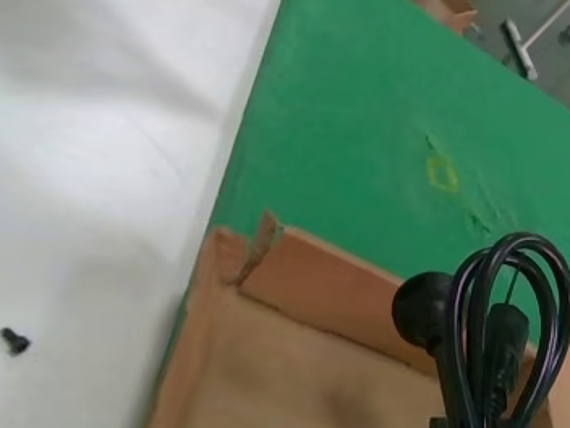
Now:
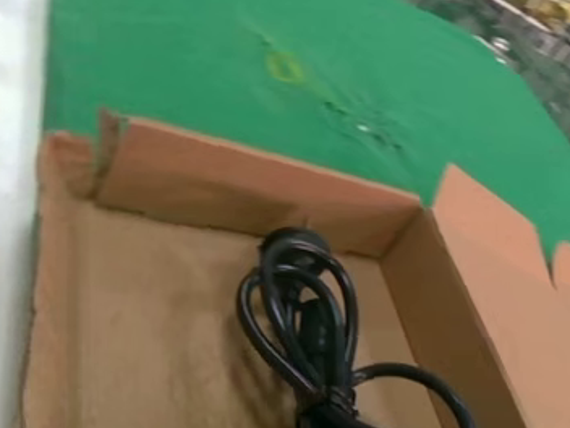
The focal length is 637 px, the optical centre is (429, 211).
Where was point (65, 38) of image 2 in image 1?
[257, 121]
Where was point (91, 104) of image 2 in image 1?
[261, 189]
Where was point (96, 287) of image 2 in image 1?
[216, 374]
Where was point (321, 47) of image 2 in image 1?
[482, 156]
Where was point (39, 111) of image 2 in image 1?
[218, 187]
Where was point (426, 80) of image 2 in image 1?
out of view
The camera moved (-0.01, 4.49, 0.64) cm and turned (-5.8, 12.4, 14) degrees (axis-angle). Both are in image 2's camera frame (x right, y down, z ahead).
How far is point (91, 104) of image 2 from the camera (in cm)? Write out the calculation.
Same point in image 1: (261, 189)
Lens distortion: small
With the camera's turn undone = (261, 189) rotated by (5.8, -12.4, -14) degrees = (93, 183)
Parallax in y = 183 - 104 = 79 px
Pixels from centre = 183 - 211 = -28 px
Depth = (focal length * move down - pixels from centre * move ahead) / parallax = (637 * 4.49 - (-28) * 0.64) / 79 = (2860.13 - (-17.92)) / 79 = 2878.05 / 79 = 36.4 cm
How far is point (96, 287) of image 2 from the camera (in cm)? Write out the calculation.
Same point in image 1: (216, 374)
Lens distortion: small
With the camera's turn undone = (216, 374) rotated by (5.8, -12.4, -14) degrees = (101, 386)
Parallax in y = 386 - 287 = 99 px
Pixels from centre = 386 - 211 = 175 px
Depth = (focal length * move down - pixels from centre * move ahead) / parallax = (637 * 4.49 - 175 * 0.64) / 99 = (2860.13 - 112) / 99 = 2748.13 / 99 = 27.8 cm
